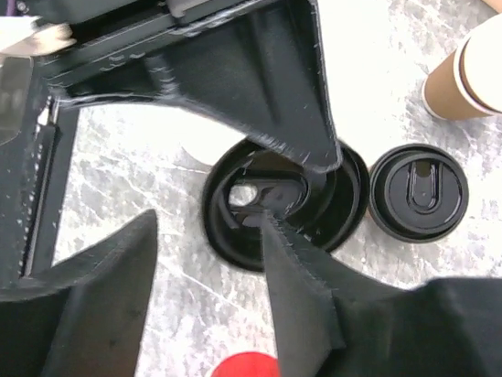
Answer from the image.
what's the forward distance to the black lid near x=418, y=183 from the fingertips along the tool axis
A rough figure will do. 114 mm.
State the lateral offset of the red cup with respect to the gripper tips. A rough figure will do. 33 mm right.
The black lid near x=418, y=183 left of the gripper? No.
